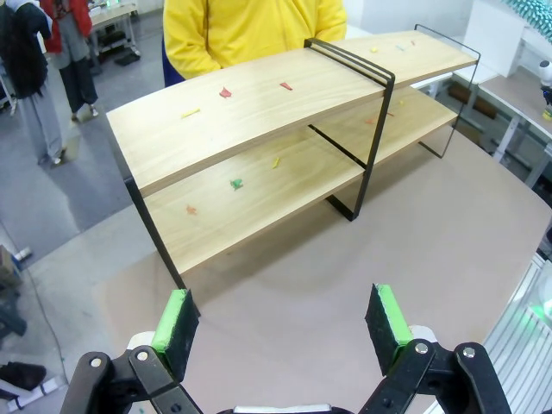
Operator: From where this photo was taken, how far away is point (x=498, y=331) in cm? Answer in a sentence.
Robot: Its depth is about 64.3 cm.
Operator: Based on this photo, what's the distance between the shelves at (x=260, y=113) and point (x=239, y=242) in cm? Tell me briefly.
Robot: roughly 20.6 cm
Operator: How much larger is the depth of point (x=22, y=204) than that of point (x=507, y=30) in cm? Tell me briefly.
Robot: Something like 44.6 cm.
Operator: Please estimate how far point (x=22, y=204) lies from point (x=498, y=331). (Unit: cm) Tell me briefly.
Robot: Straight line: 278.7 cm.
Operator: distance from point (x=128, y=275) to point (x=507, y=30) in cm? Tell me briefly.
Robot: ~236.1 cm
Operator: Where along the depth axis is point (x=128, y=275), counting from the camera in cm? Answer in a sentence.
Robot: It's roughly 61.9 cm from the lens.
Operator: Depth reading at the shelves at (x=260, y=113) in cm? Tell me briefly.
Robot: Estimated at 39.7 cm.
